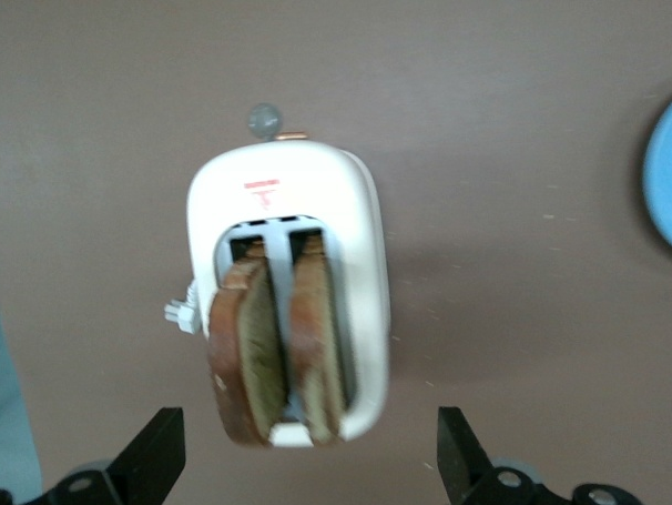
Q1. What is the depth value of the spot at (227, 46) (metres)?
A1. It's about 0.429 metres away.

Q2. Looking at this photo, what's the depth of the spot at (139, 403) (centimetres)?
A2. 50.4 centimetres, roughly.

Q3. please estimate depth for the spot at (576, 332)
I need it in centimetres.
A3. Somewhere near 44.4 centimetres.

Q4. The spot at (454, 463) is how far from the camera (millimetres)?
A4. Maybe 127 millimetres.

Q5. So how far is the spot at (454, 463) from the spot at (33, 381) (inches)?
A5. Looks like 22.1 inches.

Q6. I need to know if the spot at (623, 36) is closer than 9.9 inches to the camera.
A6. No

